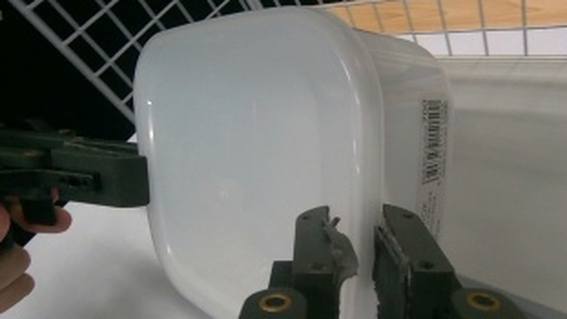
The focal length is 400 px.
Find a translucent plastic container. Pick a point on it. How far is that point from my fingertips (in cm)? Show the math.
Where the fingertips would meet: pixel (351, 239), depth ≈ 11.2 cm
Translucent plastic container: pixel (292, 106), depth ≈ 11.7 cm
Forward = object depth - fingertip depth = 11.7 - 11.2 = 0.5 cm
Right of the fingertips ≈ -1.7 cm
Down from the fingertips ≈ -3.9 cm
Straight-line distance = √(forward² + right² + down²) = √(0.5² + (-1.7)² + (-3.9)²) = 4.3 cm
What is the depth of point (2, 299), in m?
0.21
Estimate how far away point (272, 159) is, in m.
0.14
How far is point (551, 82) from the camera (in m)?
0.22
